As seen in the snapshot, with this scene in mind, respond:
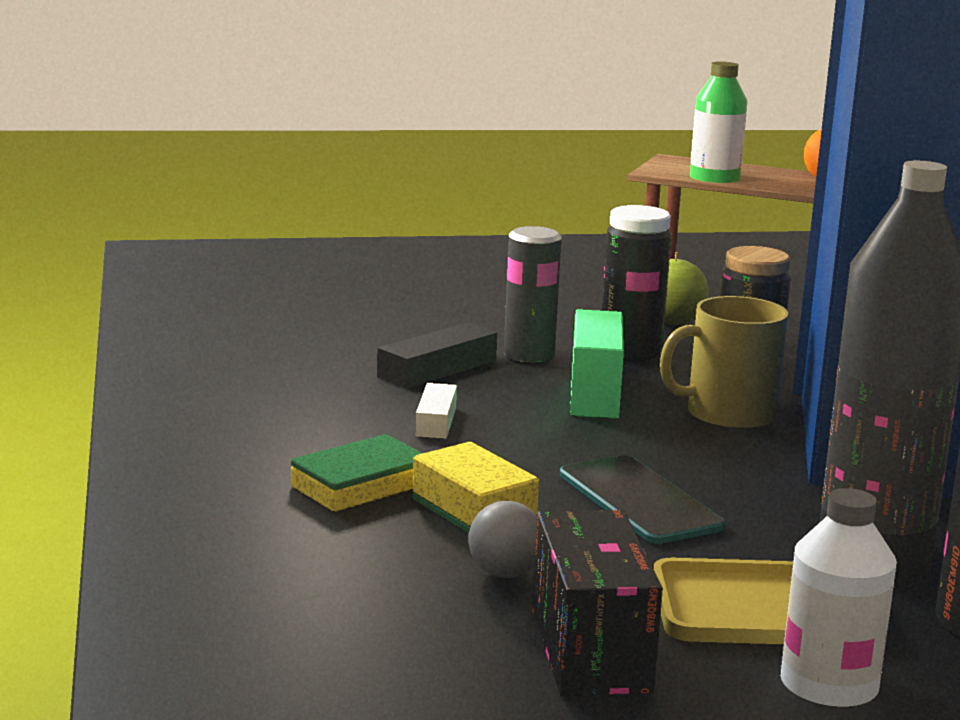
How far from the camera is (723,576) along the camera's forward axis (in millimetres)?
1216

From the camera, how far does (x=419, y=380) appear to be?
1.587m

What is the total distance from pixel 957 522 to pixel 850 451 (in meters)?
0.109

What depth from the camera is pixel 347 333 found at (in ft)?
5.669

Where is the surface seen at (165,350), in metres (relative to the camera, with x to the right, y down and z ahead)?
(-0.321, -0.010, 1.654)

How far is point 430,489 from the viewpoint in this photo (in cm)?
130.7

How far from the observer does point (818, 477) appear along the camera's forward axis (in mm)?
1390

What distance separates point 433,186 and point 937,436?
12.900ft

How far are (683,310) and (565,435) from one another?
0.344 meters

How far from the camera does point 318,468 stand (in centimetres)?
132.1

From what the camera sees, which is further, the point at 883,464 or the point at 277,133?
the point at 277,133

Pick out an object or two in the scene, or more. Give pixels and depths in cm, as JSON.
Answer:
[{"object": "bottle", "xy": [839, 605], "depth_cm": 103.0}]

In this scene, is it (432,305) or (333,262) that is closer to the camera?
(432,305)

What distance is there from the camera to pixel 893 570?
1.037 metres

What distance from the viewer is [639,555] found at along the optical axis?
107.4 cm

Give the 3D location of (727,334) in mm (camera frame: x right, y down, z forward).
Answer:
(227, -23, 1488)

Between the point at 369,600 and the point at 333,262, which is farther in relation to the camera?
the point at 333,262

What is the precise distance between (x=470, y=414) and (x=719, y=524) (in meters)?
0.312
